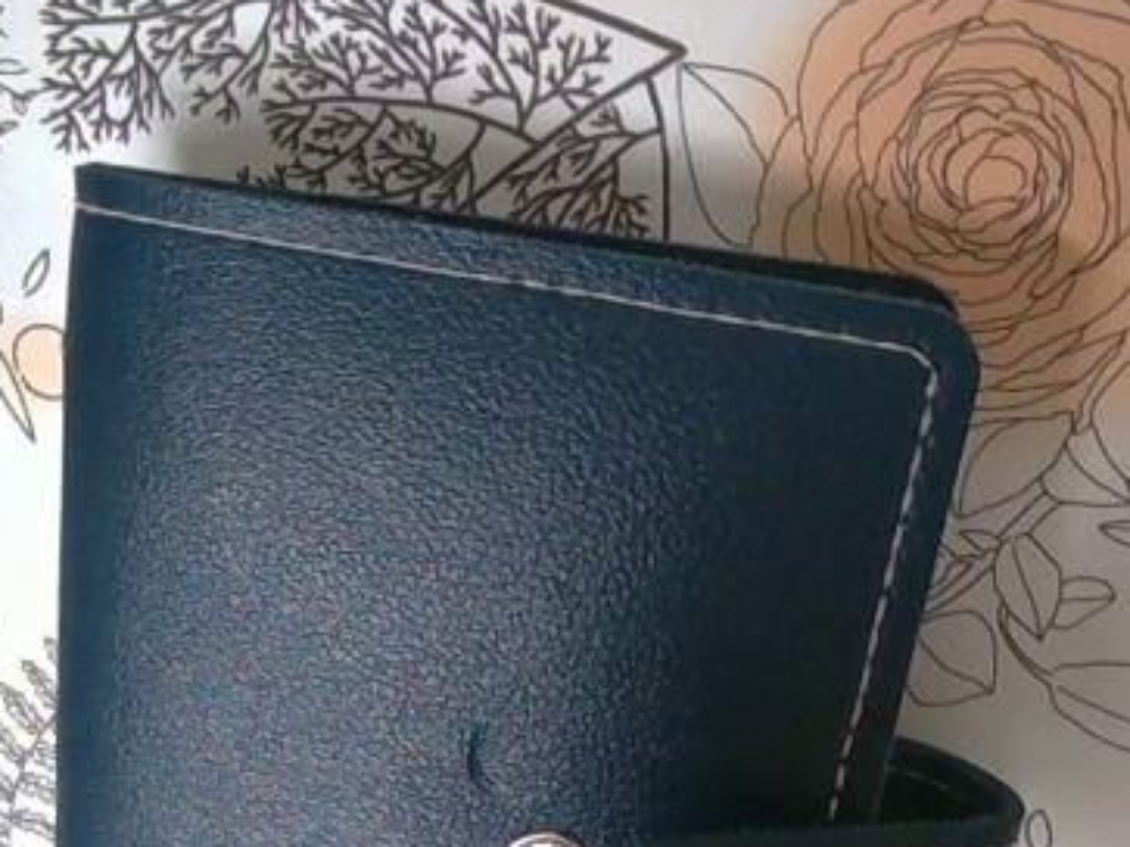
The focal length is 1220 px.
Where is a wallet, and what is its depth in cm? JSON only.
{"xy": [499, 552], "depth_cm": 9.7}
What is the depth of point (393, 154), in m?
0.109
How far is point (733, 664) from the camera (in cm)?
9.6
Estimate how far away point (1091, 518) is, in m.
0.106
